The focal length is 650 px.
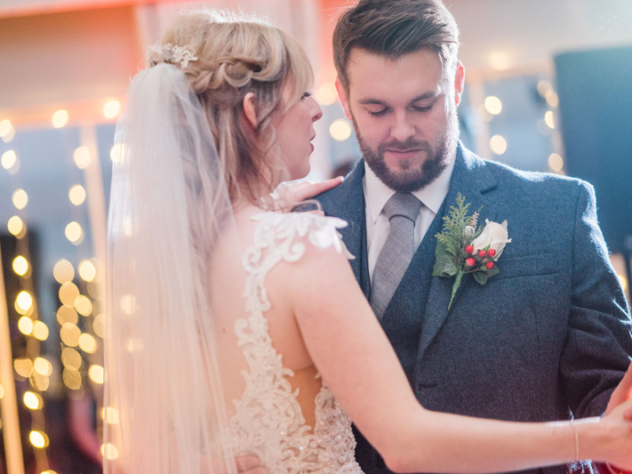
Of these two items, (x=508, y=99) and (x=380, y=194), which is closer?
(x=380, y=194)

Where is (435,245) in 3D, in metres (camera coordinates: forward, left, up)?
(1.92, -0.35, -0.02)

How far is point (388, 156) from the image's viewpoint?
6.63 feet

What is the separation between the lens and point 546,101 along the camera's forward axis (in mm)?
4855

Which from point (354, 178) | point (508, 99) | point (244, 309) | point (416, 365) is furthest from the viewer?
point (508, 99)

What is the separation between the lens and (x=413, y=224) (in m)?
1.96

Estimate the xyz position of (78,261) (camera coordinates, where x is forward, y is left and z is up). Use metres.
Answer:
(4.99, 1.83, -0.19)

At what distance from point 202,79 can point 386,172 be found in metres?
0.73

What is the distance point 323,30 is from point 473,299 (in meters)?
3.65

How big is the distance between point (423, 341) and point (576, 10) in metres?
4.06

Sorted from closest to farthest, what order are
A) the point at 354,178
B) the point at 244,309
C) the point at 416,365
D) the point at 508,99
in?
the point at 244,309
the point at 416,365
the point at 354,178
the point at 508,99

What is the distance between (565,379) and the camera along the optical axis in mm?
1860

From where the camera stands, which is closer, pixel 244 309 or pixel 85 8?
pixel 244 309

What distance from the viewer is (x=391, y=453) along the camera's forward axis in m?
1.28

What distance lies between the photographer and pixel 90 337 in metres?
4.87

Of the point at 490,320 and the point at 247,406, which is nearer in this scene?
the point at 247,406

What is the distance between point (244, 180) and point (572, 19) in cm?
427

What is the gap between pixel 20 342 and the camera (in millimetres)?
4882

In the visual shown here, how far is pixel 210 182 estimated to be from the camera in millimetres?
1501

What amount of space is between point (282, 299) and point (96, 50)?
430 cm

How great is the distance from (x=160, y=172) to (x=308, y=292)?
0.47m

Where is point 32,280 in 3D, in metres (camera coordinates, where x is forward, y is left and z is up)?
(4.92, 2.16, -0.33)

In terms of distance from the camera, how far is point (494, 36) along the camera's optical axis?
198 inches
